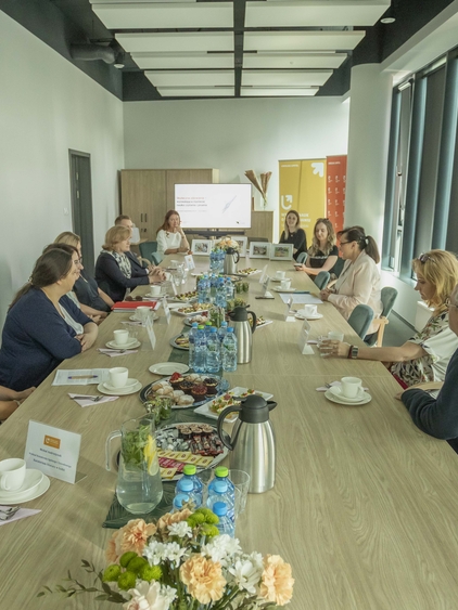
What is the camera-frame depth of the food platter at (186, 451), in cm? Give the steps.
Edge pixels: (156, 451), (228, 451)
Physical size across the line of sight ≈ 22.7 cm
Size in the image = 228 − 156 = 72 px
Focal length ≈ 560 px
Depth = focal length × physical size ÷ size in the image = 560 × 22.7 ÷ 72 = 176.6 cm
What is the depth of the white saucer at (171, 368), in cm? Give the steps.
Edge pixels: (148, 368), (190, 368)
Physical size across the line of sight ≈ 19.3 cm
Size in the image = 190 − 148 = 42 px
Depth = focal length × physical size ÷ size in the image = 560 × 19.3 ÷ 42 = 257.3 cm
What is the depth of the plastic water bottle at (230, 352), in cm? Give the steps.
Edge pixels: (229, 326), (229, 372)
Physical size across the line of sight ≈ 21.7 cm
Size in the image = 372 − 326 = 46 px
Depth = focal length × physical size ÷ size in the image = 560 × 21.7 ÷ 46 = 264.2 cm
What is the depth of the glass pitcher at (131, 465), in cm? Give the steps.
Edge pixels: (129, 420), (141, 515)
Physical size across the line of sight ≈ 25.1 cm
Size in the image = √((141 − 129)² + (515 − 420)²) = 96 px
Depth = focal length × physical size ÷ size in the image = 560 × 25.1 ÷ 96 = 146.4 cm
